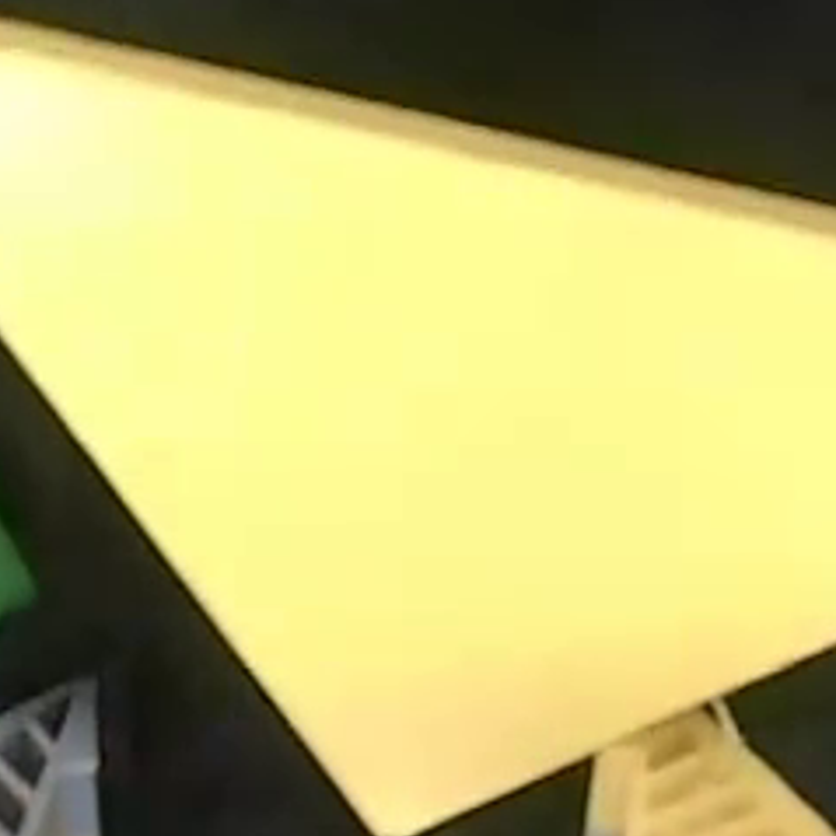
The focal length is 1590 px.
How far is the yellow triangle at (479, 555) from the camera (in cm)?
11.2
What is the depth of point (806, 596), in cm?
10.3
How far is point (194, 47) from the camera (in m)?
0.107
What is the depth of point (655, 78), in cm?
10.3
